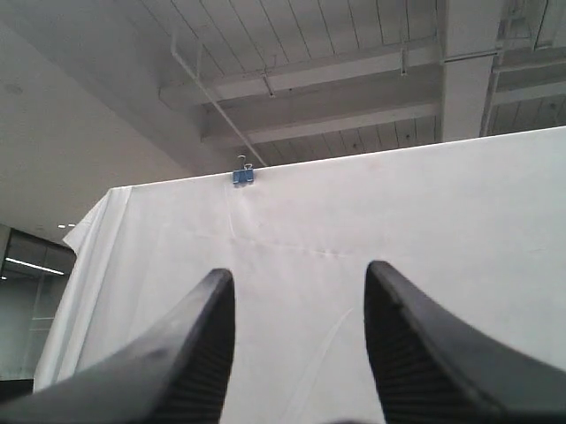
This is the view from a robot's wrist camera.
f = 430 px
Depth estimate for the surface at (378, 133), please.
around 4.56 m
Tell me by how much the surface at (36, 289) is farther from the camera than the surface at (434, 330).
around 5.36 m
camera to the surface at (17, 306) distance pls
around 5.23 m
